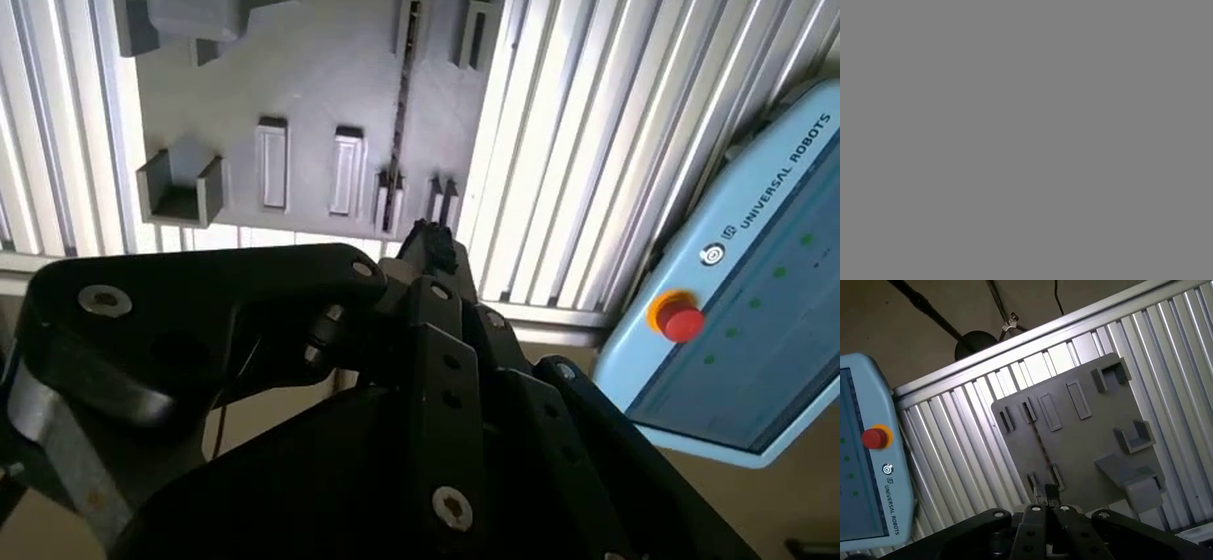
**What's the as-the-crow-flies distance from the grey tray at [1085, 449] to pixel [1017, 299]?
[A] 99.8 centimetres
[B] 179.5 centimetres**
[A]

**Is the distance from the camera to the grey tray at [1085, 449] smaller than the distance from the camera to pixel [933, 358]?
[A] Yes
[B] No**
[A]

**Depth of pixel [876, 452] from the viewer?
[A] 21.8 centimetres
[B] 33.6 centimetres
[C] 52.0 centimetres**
[B]

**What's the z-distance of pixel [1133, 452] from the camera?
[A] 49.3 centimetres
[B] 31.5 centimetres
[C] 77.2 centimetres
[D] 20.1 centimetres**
[B]

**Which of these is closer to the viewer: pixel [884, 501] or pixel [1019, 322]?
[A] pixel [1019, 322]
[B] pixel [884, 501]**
[B]

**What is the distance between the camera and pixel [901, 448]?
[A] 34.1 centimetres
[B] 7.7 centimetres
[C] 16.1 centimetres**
[A]

